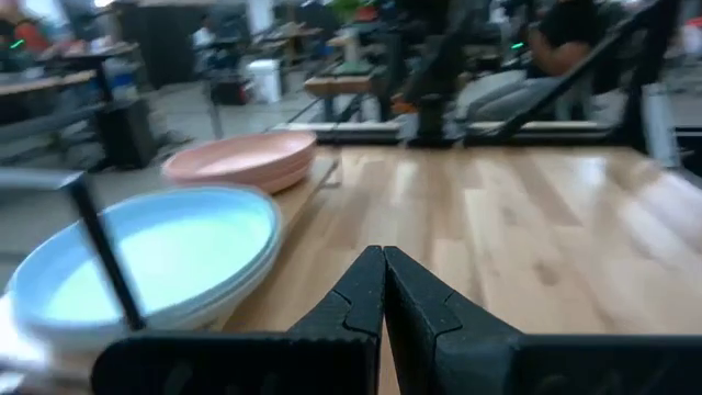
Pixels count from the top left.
Q1. When you look at this photo, can you tell me which of the two, the surface at (211, 32) or the surface at (426, 374), is positioned farther away from the camera that took it?
A1. the surface at (211, 32)

Q2. how far away is the surface at (310, 90) from the camera in this shot
A2. 1.714m

Q3. What depth does the camera see the surface at (253, 205) at?
A3. 0.338m

Q4. What is the true 3D distance from the surface at (253, 205) to the surface at (426, 374)?
A4. 0.295m

Q5. How far is the surface at (650, 60) from where the picture was taken?
A5. 0.581m

